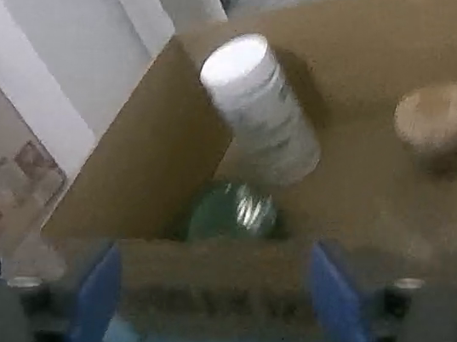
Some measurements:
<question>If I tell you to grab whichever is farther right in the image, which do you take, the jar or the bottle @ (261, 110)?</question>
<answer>the jar</answer>
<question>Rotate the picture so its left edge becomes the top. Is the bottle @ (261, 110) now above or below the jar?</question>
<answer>above</answer>
